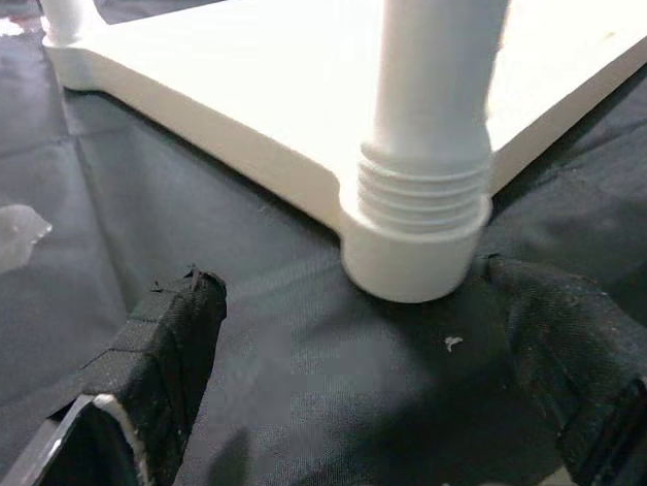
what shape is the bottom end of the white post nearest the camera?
round, like a short cylinder
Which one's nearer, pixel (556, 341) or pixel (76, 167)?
Pixel (556, 341), it seems.
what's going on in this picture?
a gripper with two black, fabric-wrapped fingers is near the corner of a white board with white posts, resting on dark cloth.
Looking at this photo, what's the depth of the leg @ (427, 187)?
That's 12.5cm.
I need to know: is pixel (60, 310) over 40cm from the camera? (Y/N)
N
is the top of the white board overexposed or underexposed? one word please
overexposed
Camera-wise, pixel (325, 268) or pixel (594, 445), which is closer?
The closer one is pixel (594, 445).
